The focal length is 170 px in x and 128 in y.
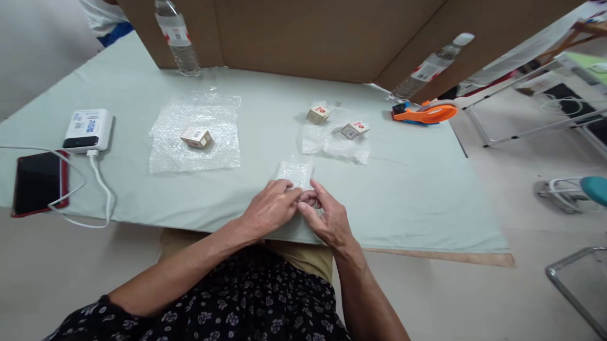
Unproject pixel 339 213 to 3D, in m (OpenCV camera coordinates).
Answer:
(0.054, 0.090, 0.280)

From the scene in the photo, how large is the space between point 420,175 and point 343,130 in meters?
0.249

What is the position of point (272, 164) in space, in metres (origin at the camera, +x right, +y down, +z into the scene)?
(-0.077, -0.019, 0.398)

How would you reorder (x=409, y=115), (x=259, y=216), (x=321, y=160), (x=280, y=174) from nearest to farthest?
(x=259, y=216), (x=280, y=174), (x=321, y=160), (x=409, y=115)

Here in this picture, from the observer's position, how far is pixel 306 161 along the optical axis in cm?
42.3

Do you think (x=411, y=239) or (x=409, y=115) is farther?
(x=409, y=115)

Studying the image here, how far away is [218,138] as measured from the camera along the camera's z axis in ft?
1.269

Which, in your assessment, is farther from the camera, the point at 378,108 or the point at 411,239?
the point at 378,108

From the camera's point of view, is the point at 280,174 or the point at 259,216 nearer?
the point at 259,216

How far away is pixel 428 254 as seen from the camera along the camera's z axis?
0.413m

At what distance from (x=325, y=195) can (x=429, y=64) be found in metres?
0.571

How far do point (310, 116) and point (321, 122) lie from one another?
4.2cm

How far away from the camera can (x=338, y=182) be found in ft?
1.376

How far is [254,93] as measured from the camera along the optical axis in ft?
1.619

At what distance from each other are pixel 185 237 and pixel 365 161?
534 millimetres

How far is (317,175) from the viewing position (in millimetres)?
415

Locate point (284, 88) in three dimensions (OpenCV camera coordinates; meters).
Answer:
(-0.065, -0.361, 0.539)

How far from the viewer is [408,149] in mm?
541

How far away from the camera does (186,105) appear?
15.93 inches

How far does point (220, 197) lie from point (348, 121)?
459 mm

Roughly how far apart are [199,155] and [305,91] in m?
0.448

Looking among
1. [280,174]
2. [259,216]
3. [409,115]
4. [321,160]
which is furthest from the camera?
[409,115]

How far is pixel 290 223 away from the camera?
340 millimetres
